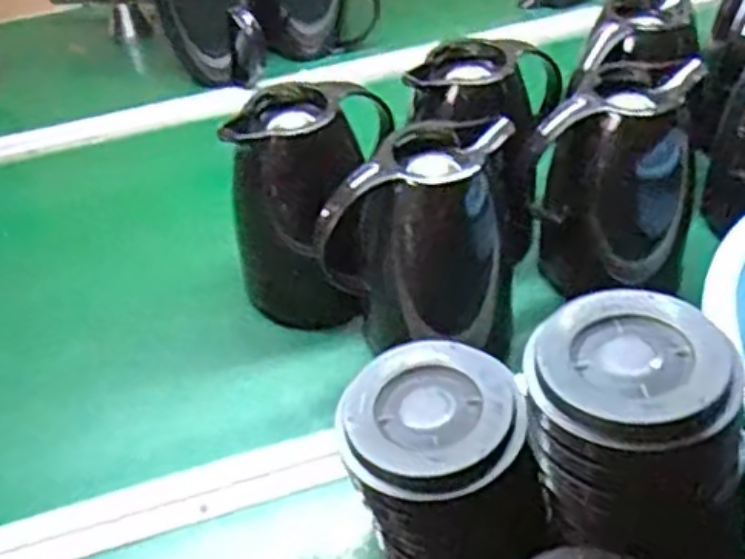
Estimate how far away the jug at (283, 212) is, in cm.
75.5
